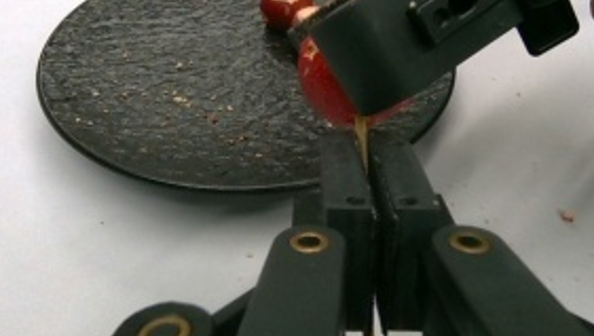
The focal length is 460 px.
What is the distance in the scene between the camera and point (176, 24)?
0.866 ft

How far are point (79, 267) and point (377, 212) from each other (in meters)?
0.133

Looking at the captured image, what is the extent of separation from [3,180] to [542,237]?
0.228 meters

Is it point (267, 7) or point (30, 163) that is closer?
point (30, 163)

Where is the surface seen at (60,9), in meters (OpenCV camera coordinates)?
(-0.154, -0.103, 0.296)

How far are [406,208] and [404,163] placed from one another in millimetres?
18

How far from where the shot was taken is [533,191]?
0.201 m

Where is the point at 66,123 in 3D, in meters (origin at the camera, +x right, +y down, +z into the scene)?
(-0.095, -0.019, 0.191)

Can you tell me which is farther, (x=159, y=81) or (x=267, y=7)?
(x=267, y=7)

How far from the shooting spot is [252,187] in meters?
0.172

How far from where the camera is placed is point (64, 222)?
0.187m

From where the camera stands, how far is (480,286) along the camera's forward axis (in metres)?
0.061

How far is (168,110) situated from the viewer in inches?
8.48

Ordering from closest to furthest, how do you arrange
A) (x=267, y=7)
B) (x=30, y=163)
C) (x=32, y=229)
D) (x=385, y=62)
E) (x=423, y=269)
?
(x=423, y=269), (x=385, y=62), (x=32, y=229), (x=30, y=163), (x=267, y=7)

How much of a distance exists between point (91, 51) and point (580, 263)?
24.4 cm

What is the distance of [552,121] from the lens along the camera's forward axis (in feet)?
0.764

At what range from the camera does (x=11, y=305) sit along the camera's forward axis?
16.4 cm
